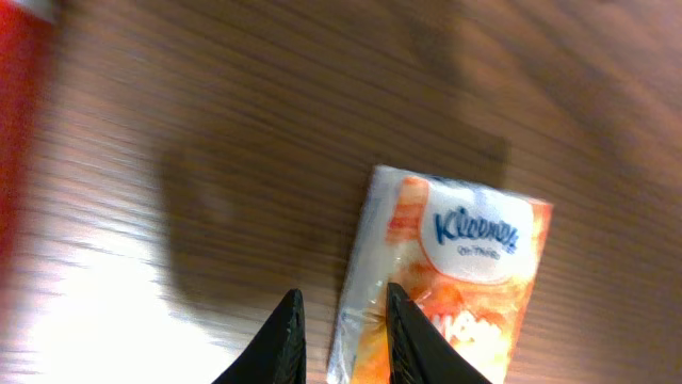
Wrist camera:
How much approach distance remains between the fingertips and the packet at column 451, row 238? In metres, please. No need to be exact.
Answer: 0.02 metres
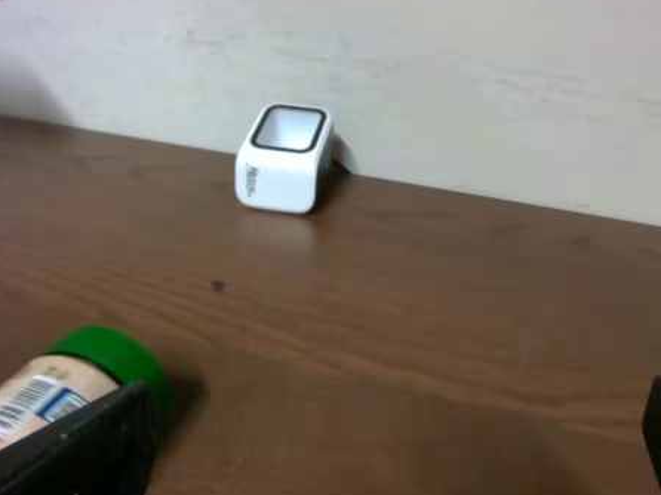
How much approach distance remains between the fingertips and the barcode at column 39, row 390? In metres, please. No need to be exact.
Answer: 0.09 metres
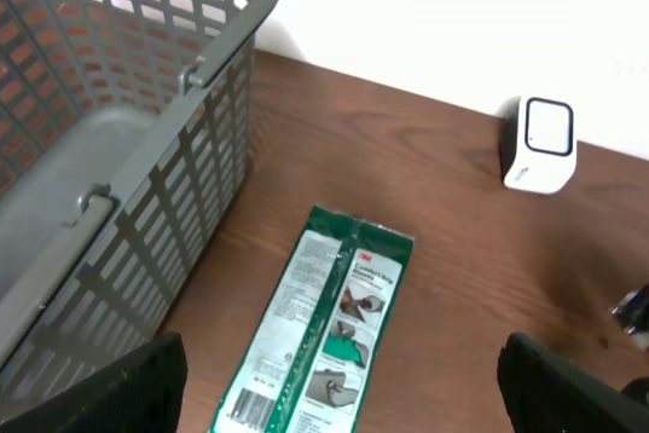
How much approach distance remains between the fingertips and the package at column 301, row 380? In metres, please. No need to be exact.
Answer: 0.22 metres
